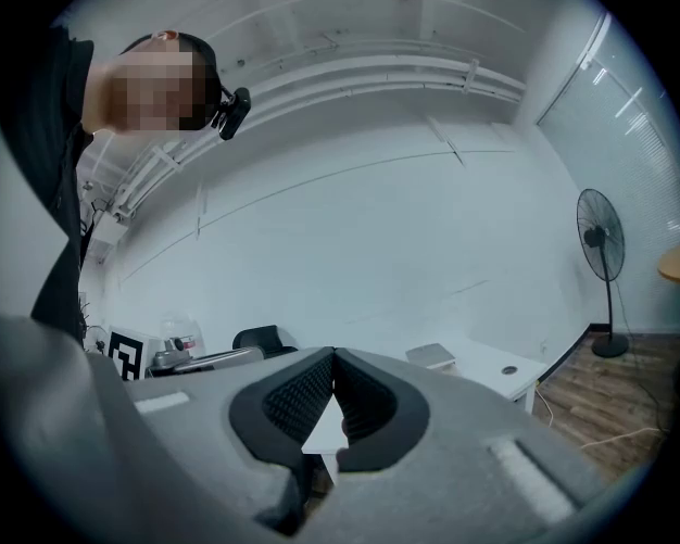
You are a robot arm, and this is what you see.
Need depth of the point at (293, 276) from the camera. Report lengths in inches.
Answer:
around 43.4 inches
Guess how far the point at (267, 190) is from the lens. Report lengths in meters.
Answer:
around 1.218 meters
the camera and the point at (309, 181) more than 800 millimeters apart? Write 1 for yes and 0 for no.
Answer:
1
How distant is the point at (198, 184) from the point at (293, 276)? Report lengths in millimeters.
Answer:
around 1672 millimeters
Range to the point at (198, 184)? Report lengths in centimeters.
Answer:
around 137.3 centimeters
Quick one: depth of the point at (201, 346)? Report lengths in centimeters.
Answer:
around 114.1 centimeters
